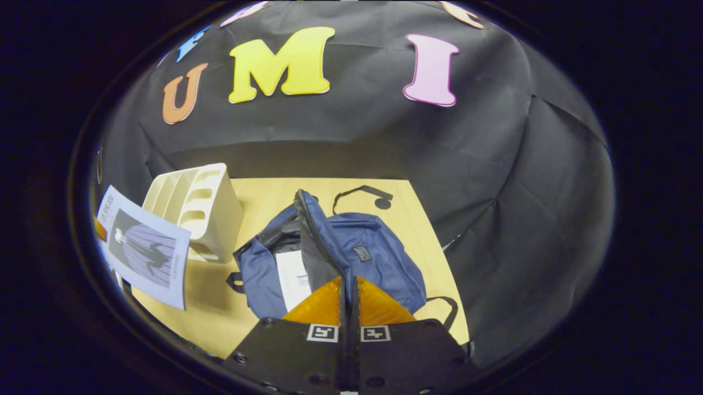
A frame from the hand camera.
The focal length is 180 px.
> Compute the depth difference, the spot at <322, 123> minus the spot at <342, 337>. Measure in centimeters. A rough figure will do. Return JSON.
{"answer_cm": 43}
> Which is the far one, the spot at <359, 305> or the spot at <351, 104>? Return JSON.
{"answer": "spot at <351, 104>"}
> Of the spot at <272, 144> and the spot at <356, 260>, which is a longer way from the camera? Return JSON.
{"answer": "spot at <272, 144>"}
> What's the distance from my viewpoint to the spot at <459, 326>? Measure in centimeters. A rough figure will do. Return JSON.
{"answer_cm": 30}
> Distance from the spot at <359, 305> to the spot at <459, 326>? Measure in centimeters. A rough figure will do. Return JSON.
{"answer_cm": 43}
